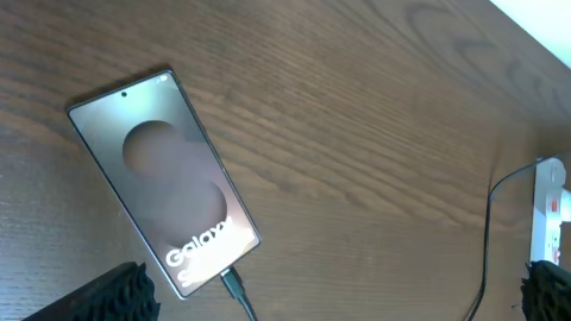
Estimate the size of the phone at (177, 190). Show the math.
True size ≈ 16.3 cm
Opposite edges: (116, 88), (225, 271)
Apparent size = sqrt((225 - 116)^2 + (271 - 88)^2) = 213 px
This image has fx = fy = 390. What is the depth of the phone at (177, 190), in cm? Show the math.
Depth = focal length * true size / apparent size = 390 * 16.3 / 213 = 29.8 cm
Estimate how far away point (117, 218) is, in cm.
27.9
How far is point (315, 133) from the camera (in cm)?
39.0
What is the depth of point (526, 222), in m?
0.639
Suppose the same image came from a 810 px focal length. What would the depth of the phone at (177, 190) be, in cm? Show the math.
Depth = focal length * true size / apparent size = 810 * 16.3 / 213 = 62.0 cm
